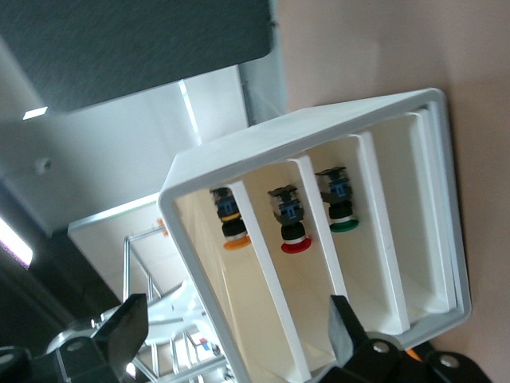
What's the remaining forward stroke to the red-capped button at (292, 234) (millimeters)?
209
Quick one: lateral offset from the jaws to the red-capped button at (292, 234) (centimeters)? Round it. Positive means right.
+5
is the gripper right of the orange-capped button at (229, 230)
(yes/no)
yes
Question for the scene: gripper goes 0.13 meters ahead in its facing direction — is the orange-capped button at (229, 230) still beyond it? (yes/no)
yes
